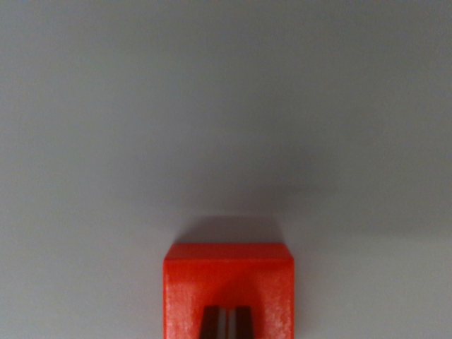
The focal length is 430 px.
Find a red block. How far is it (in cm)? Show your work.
Pixel: (228, 275)
Opposite edges: (164, 291), (293, 291)
Size in the image = 293 - 164 = 129 px
Real size ≈ 4.3 cm
Distance from the camera = focal length · real size / size in the image = 430 · 4.3 / 129 = 14.3 cm
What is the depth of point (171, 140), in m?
0.158
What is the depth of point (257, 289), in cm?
14.2
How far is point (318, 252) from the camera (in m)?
0.162
